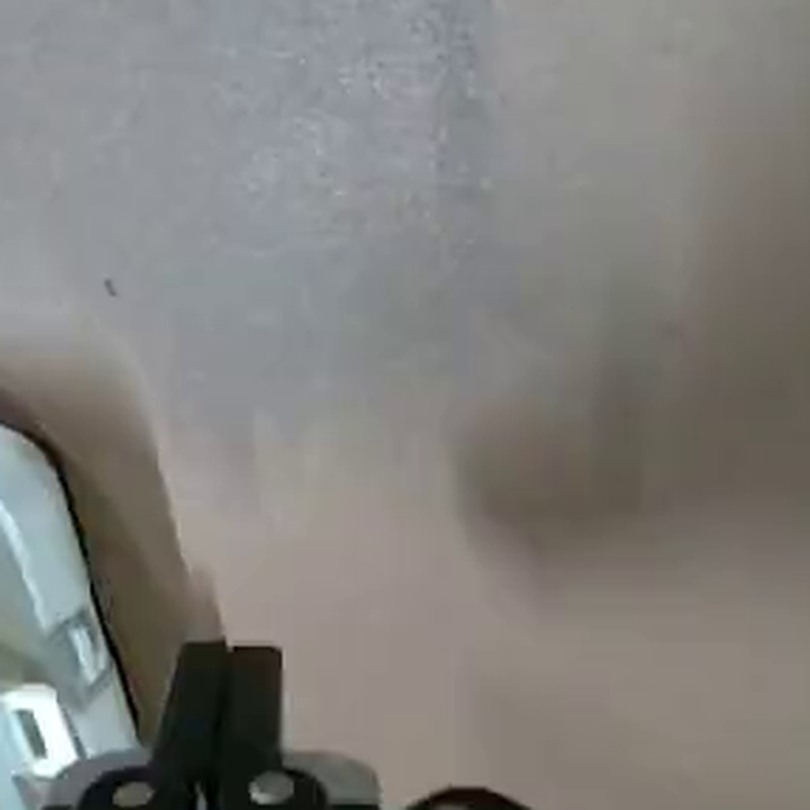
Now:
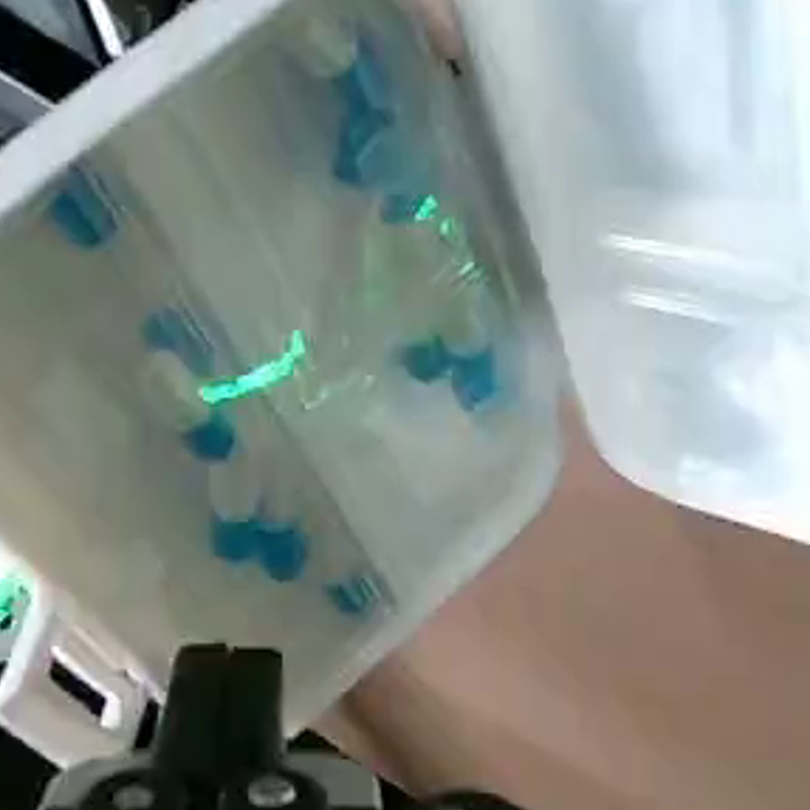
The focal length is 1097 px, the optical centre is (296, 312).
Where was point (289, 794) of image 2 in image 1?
on the gripper
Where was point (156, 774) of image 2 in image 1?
on the gripper
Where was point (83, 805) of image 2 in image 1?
on the gripper
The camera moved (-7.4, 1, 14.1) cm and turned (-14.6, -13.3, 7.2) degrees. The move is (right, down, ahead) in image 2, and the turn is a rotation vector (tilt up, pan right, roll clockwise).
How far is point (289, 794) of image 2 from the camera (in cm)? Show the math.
Match in image 1: it moves with the camera, so can't triangulate
Depth: about 10.6 cm
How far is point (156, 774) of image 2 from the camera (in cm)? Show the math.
Match in image 1: it moves with the camera, so can't triangulate
Depth: about 11.2 cm
